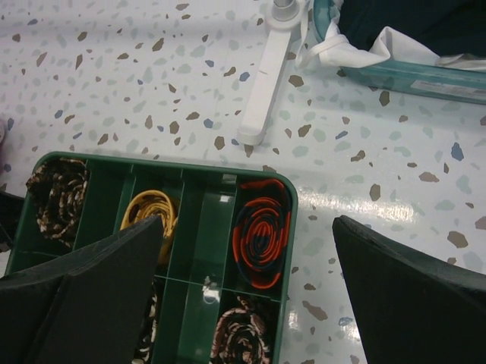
Question: Relative to the hand, does the green divided tray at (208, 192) fall on the left or right?
Answer: left

Question: What is the distance that the fingertips are from the teal bin at (448, 83)? Report lengths in cm.
Answer: about 26.5 cm

Question: Distance the end effector must still advance to come level with the green divided tray? Report lengths in cm.
Answer: about 15.8 cm

